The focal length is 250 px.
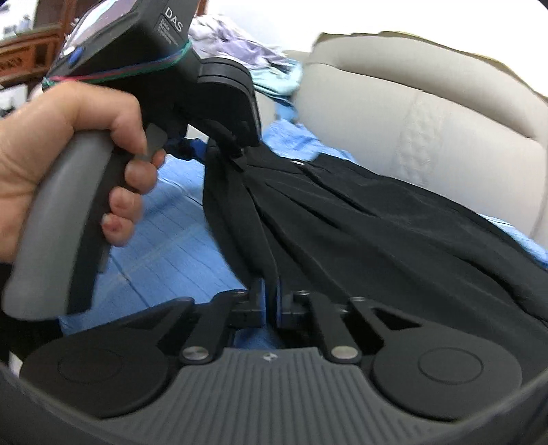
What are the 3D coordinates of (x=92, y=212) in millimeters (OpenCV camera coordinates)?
(-85, -3, 104)

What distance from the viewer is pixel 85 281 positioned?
98 millimetres

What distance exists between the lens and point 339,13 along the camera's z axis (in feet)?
1.840

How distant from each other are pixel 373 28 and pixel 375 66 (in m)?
0.115

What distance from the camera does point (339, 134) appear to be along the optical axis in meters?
0.520

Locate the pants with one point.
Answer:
[377,233]

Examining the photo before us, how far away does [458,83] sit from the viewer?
378 millimetres

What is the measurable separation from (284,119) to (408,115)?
27.8cm

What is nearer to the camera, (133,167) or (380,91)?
(133,167)

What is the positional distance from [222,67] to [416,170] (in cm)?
43.2

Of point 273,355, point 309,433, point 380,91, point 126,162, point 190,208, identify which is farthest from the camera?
point 380,91

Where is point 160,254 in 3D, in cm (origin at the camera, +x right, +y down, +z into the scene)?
(-8.0, 2.5, 17.9)

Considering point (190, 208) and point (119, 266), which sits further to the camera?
point (190, 208)

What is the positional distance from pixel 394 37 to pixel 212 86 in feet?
1.882

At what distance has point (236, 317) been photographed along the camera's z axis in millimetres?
90

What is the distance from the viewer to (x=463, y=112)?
14.54 inches

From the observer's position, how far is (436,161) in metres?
0.403

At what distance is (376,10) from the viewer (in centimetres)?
46.1
